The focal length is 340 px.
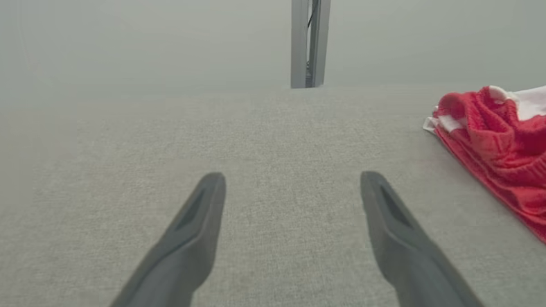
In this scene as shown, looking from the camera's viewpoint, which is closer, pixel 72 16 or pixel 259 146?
pixel 259 146

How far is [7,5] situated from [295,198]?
639 millimetres

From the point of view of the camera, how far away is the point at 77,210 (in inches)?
9.07

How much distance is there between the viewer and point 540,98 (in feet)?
0.912

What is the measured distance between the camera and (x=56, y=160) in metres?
0.282

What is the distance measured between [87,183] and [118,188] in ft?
0.083

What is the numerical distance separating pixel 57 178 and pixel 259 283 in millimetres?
180

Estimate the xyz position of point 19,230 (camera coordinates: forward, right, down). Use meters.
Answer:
(0.218, -0.157, 0.048)

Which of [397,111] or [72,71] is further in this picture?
[72,71]

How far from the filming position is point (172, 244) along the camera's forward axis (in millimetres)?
75

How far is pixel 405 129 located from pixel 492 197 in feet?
0.329

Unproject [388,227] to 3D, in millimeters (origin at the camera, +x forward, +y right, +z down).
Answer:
(80, 28, 18)

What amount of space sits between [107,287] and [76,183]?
104mm

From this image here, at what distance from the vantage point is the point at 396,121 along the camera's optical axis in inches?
12.47

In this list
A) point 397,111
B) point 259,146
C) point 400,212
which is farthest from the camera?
point 397,111

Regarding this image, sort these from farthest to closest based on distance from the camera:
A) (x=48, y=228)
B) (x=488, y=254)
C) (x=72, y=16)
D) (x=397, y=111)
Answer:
(x=72, y=16) > (x=397, y=111) > (x=48, y=228) > (x=488, y=254)

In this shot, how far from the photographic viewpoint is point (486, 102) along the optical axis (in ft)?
0.866

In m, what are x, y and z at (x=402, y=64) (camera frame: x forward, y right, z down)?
(0.699, 0.274, -0.190)

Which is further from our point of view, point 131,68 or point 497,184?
point 131,68

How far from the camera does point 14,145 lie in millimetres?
309

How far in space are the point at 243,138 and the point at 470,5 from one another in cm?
60.0

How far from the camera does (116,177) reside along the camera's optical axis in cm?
25.9

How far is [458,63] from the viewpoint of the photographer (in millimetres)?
703
